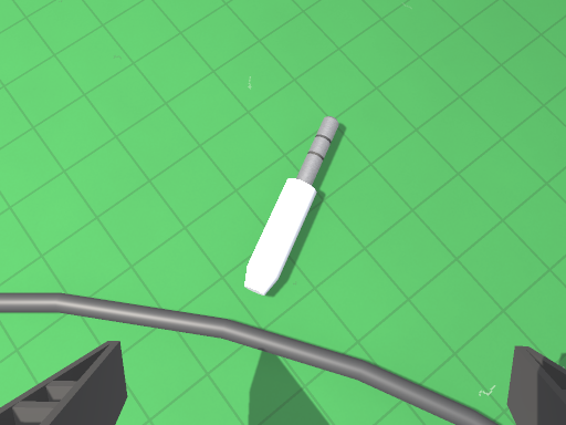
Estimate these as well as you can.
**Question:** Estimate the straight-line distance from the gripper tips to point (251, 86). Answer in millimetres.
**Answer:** around 130 millimetres

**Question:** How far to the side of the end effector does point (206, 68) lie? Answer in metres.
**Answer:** left by 0.045 metres

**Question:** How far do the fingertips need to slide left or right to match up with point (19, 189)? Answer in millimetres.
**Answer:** left by 112 millimetres

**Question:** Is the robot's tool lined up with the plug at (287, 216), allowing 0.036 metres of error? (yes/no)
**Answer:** yes

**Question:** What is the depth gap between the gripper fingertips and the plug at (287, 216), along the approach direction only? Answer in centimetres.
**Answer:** around 7.3 centimetres

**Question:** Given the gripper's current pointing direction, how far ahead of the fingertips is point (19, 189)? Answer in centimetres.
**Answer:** around 8.5 centimetres

